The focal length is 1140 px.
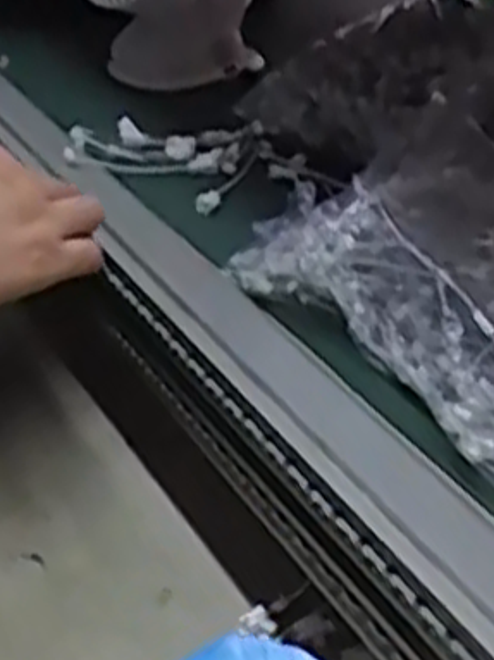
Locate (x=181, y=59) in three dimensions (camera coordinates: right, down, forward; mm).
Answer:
(-50, -204, 894)

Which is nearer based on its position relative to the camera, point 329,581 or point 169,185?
point 329,581

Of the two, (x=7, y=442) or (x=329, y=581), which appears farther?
(x=7, y=442)

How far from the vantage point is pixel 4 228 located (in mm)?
519

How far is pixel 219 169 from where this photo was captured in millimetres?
744

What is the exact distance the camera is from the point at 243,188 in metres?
0.73

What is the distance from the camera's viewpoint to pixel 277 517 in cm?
51.1

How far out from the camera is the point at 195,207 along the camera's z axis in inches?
27.66

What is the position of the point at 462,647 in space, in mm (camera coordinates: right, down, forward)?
(79, 115, 410)

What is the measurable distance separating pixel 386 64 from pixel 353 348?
0.800 ft

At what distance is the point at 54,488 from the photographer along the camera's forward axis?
0.64 meters

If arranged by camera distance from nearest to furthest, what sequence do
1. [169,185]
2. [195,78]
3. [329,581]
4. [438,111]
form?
1. [329,581]
2. [438,111]
3. [169,185]
4. [195,78]

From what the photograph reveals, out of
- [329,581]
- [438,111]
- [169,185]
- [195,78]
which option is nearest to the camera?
[329,581]

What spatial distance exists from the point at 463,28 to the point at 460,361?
0.29 meters

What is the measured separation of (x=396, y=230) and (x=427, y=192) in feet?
0.19

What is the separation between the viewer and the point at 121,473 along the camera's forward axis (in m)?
0.65

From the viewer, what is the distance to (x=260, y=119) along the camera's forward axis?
0.79m

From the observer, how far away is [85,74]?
91.7 cm

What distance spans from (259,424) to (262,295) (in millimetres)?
107

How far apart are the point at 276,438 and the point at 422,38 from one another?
345 millimetres

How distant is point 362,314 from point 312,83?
0.26 metres

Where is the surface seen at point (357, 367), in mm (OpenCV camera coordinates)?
(54, 19, 562)

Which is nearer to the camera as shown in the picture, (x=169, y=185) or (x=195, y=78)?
(x=169, y=185)
